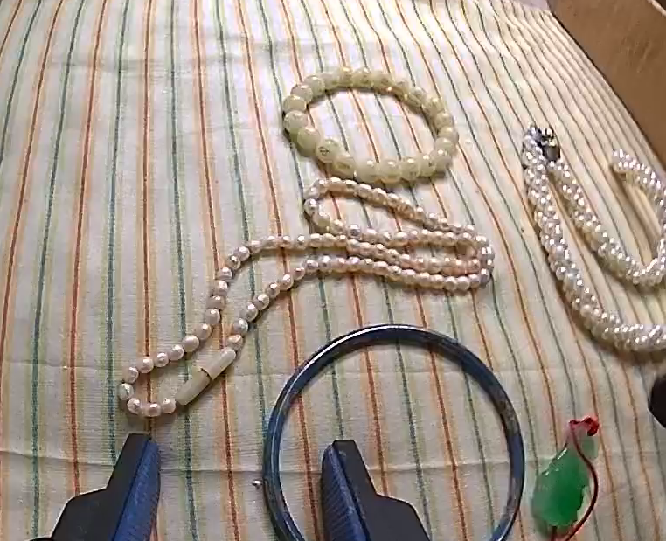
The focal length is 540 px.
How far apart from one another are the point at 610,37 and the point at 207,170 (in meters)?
0.237

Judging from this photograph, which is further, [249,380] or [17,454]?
[249,380]

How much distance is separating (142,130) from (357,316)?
0.289 feet

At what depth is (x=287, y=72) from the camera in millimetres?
191

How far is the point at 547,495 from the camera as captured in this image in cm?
13.2

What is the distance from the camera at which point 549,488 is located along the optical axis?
0.133m

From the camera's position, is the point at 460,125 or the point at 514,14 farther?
the point at 514,14

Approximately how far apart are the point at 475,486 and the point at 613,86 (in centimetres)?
24.1

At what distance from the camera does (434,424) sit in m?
0.135

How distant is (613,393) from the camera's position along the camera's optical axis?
0.156 m

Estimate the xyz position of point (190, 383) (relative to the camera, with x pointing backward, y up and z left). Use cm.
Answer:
(-12.1, -2.6, 3.3)

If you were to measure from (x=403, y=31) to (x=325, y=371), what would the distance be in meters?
0.165

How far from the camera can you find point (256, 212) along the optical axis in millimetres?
154

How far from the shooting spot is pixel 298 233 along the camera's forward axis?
154mm

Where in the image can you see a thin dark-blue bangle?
(397, 447)

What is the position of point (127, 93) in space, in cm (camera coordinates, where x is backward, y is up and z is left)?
(-16.6, 6.1, 6.7)

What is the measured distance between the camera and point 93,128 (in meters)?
0.155

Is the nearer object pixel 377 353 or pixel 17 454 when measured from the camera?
pixel 17 454
